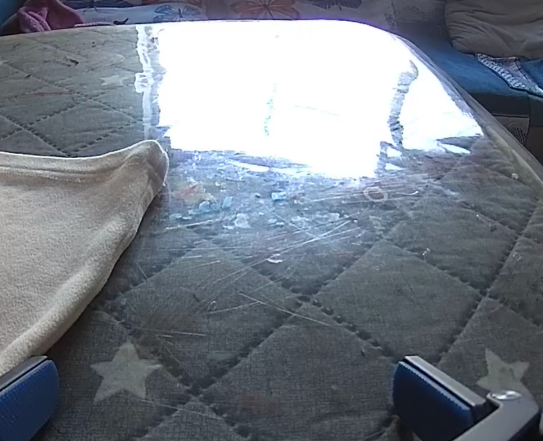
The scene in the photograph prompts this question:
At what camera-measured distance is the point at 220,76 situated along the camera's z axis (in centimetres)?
37.9

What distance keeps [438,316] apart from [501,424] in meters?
0.113

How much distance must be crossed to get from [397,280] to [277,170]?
95mm

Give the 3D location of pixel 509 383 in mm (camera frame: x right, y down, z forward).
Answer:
(86, 56, 164)

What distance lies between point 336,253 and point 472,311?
62mm

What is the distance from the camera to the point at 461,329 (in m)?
0.185

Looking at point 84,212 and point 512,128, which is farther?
point 512,128

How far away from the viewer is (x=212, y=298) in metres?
0.192

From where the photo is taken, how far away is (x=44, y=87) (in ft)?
1.177

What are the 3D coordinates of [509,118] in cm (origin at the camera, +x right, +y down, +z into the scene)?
(70.2, -30.3, 138.9)

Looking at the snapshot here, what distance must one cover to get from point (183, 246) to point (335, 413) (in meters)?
0.097

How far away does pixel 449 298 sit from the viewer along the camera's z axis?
0.198m

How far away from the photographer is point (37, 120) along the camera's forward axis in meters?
0.313

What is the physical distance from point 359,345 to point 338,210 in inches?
3.24

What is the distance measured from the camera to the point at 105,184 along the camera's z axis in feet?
0.760

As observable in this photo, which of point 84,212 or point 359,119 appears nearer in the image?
point 84,212

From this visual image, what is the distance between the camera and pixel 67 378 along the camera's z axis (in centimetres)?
15.5

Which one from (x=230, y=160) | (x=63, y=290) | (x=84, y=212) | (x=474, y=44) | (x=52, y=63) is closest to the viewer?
(x=63, y=290)

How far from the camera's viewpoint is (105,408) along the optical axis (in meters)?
0.148

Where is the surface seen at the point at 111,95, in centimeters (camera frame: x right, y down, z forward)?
(-11.1, -8.9, 34.5)

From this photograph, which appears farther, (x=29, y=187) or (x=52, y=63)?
(x=52, y=63)

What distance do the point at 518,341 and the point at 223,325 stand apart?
0.373 feet

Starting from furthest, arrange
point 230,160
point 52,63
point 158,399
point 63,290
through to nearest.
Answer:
point 52,63
point 230,160
point 63,290
point 158,399
